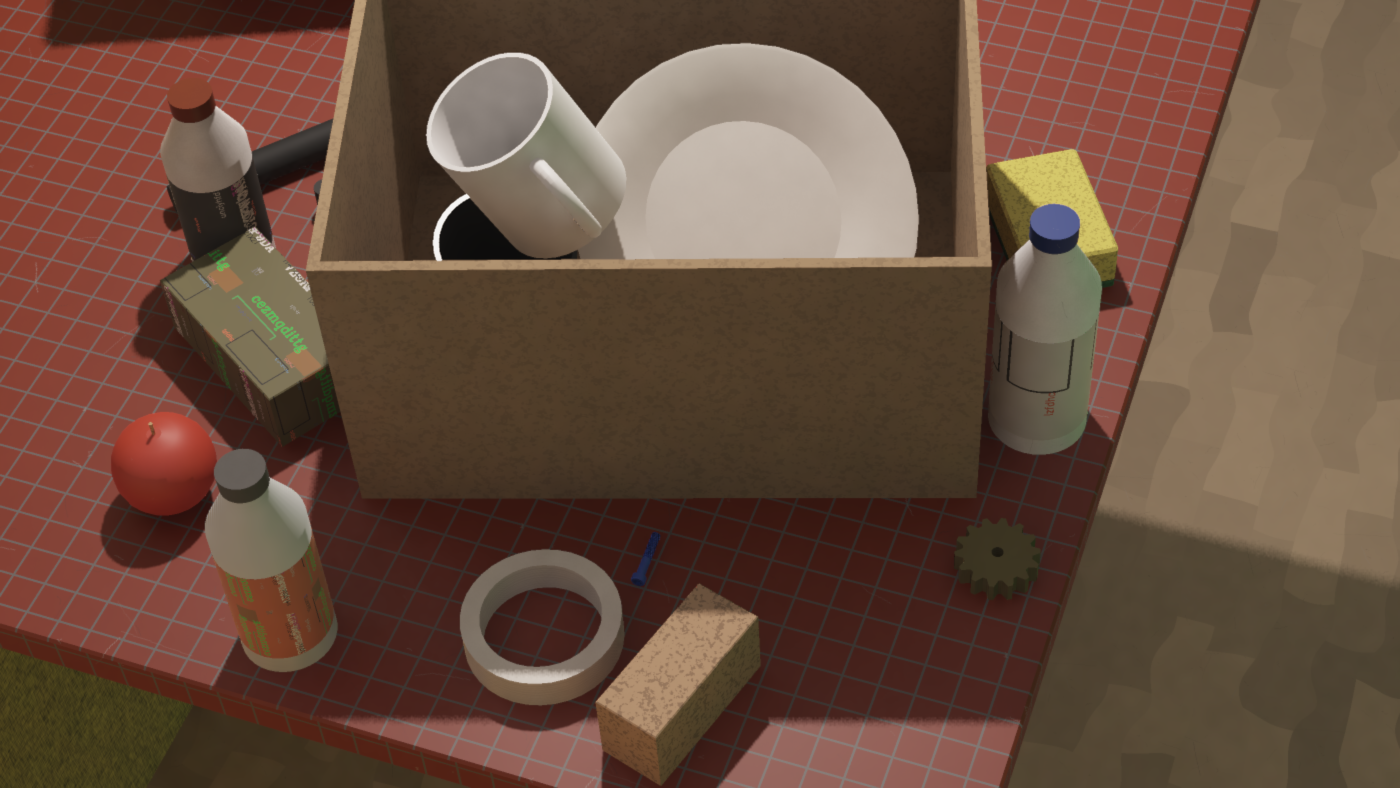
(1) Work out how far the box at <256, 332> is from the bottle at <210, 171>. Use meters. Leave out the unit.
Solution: 0.1
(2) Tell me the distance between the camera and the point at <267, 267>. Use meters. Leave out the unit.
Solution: 1.7
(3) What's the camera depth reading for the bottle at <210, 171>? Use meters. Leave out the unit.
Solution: 1.7
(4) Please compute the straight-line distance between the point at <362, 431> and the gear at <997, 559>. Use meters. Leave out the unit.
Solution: 0.4
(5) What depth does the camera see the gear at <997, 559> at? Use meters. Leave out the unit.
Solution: 1.5
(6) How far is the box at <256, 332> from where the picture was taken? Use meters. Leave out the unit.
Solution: 1.7
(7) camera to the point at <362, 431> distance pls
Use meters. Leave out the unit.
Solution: 1.6
